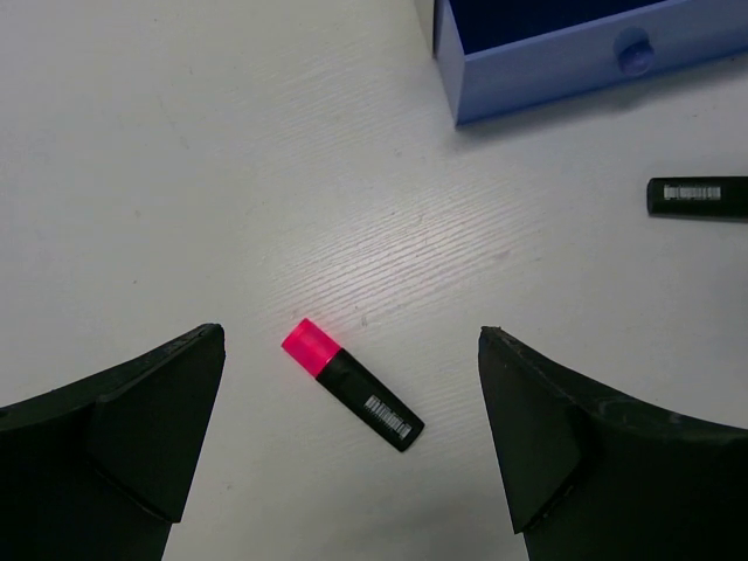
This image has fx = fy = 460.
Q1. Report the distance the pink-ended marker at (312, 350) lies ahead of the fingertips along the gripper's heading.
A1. 0.074 metres

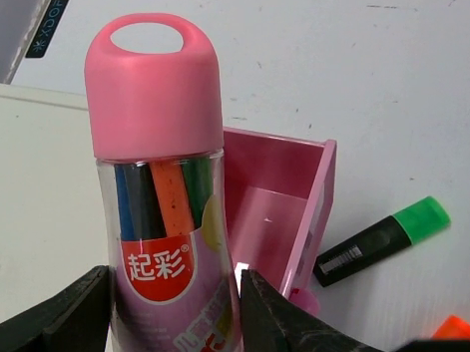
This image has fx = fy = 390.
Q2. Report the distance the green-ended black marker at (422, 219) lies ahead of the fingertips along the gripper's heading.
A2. 0.111 metres

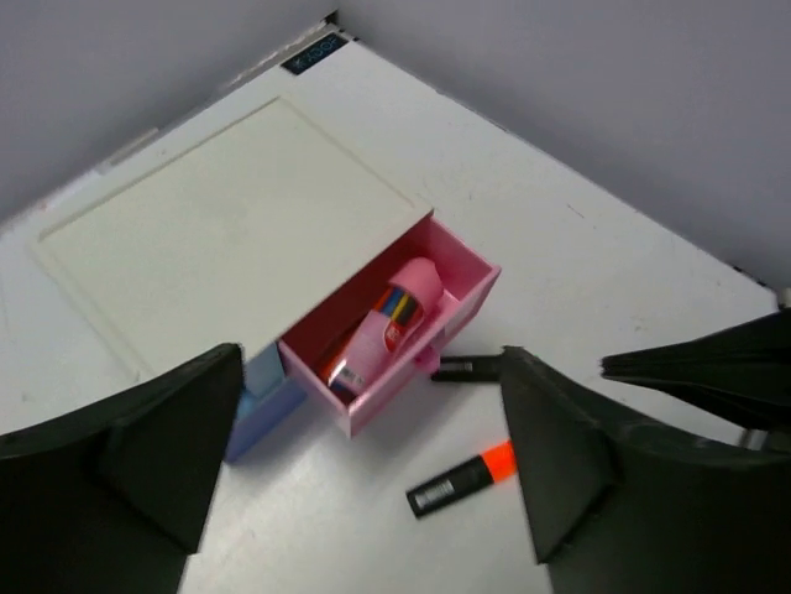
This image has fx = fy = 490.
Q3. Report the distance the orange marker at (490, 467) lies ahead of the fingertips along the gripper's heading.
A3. 0.073 metres

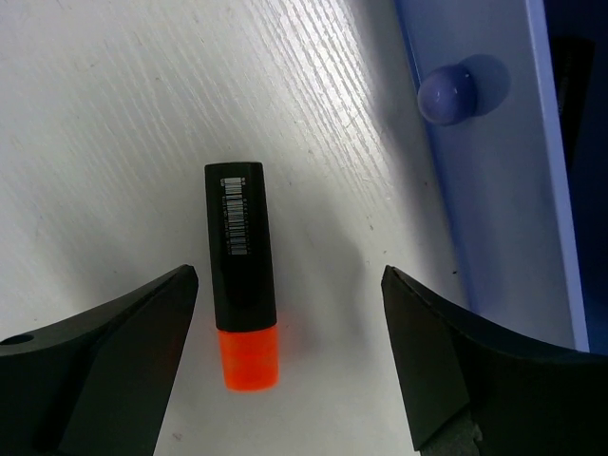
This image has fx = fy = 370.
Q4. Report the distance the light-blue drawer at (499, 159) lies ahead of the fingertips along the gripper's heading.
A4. 0.008 metres

